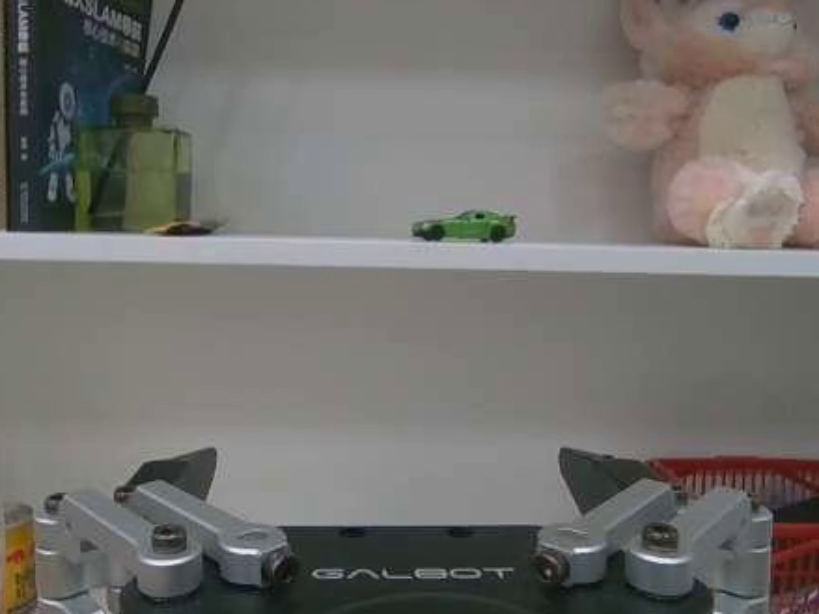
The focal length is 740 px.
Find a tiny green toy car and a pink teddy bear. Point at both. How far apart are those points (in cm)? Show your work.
Tiny green toy car: at (471, 226), depth ≈ 57.5 cm
Pink teddy bear: at (728, 116), depth ≈ 64.0 cm
Gap across the image ≈ 25.9 cm
Depth gap = 64.0 − 57.5 = 6.5 cm
Distance = √(gap across the image² + depth gap²) = √(25.9² + 6.5²) = 26.7 cm
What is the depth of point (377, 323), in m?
0.765
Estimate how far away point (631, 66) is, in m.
0.746
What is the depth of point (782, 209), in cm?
55.2
